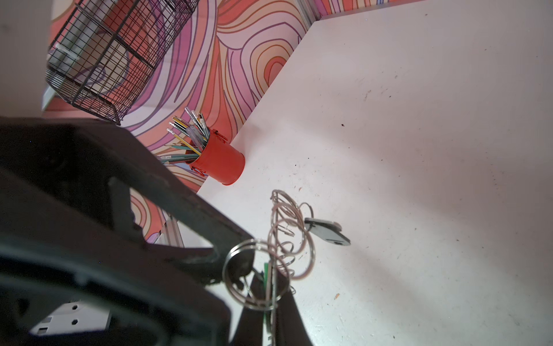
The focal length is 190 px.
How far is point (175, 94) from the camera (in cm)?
51.0
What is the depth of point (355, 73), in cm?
40.2
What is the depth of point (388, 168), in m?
0.283
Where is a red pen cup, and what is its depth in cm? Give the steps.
Pixel: (219, 162)
Edge pixels: (211, 176), (228, 143)
Span in pixels = sqrt((228 - 211)^2 + (176 - 143)^2) = 37 px
Real span: about 8.4 cm
Distance = focal length * real span / span in pixels = 190 * 8.4 / 37 = 43.1 cm
